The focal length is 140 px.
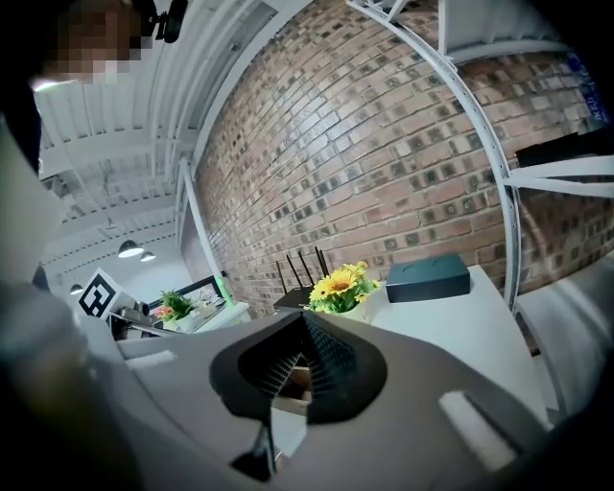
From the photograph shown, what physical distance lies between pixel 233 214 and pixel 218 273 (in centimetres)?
74.3

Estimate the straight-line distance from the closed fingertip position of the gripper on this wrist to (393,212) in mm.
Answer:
495

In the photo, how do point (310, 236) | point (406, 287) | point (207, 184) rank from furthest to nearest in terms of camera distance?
point (207, 184)
point (310, 236)
point (406, 287)

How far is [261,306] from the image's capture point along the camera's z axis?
129.7 cm

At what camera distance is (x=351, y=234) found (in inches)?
22.68

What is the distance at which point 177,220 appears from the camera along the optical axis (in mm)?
2710

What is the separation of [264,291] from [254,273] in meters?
0.167

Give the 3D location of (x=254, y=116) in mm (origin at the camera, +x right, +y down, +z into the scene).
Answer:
(-311, -771, 688)

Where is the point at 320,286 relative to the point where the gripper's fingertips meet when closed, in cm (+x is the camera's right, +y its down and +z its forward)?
(5.1, 7.4, 30.4)

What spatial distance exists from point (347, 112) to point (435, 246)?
58.1 centimetres

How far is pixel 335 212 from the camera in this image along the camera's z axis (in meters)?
0.593

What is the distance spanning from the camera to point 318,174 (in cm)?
58.5

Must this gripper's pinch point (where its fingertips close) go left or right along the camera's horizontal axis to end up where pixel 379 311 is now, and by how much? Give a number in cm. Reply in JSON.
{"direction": "right", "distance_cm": 22.9}

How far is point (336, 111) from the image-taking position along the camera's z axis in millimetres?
449

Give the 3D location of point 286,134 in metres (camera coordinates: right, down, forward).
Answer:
(-0.095, -0.533, 0.613)

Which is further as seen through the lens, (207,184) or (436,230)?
(207,184)

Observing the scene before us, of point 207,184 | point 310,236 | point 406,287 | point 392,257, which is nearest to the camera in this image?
point 406,287

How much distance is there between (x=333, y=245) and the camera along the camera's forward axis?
64.3 centimetres

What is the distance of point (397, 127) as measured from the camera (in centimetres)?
35.4

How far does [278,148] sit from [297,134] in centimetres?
13.5

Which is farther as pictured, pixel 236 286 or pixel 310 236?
pixel 236 286

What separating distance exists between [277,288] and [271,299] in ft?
0.650

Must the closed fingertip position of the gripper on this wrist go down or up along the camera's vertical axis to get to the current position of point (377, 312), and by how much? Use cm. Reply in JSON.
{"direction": "down", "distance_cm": 15.5}

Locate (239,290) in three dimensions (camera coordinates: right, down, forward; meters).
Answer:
(-0.758, 0.541, 1.526)

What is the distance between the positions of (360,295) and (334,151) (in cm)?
52.5

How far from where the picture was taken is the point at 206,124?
1.046 metres
